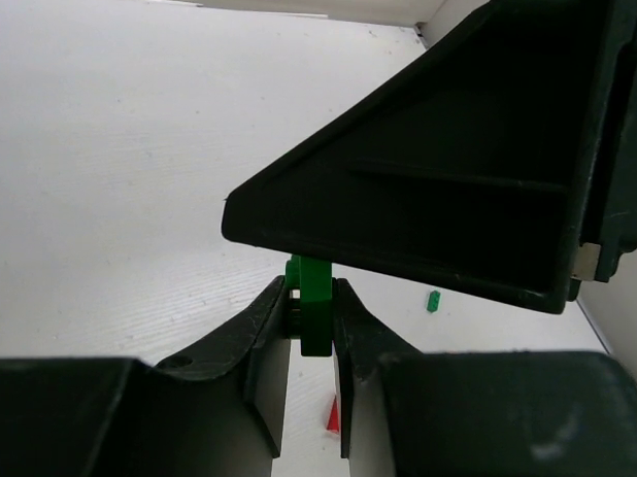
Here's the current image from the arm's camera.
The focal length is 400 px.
The z-distance from the camera to point (130, 149) is 38.6 centimeters.
Looking at point (594, 410) and point (101, 211), the one further back is point (101, 211).
Of point (93, 99) and point (618, 172), the one with the larger depth is point (93, 99).
Looking through the camera, point (424, 88) is about 9.5 centimeters away.
Point (435, 173) has a depth from the camera of 9.2 centimeters.
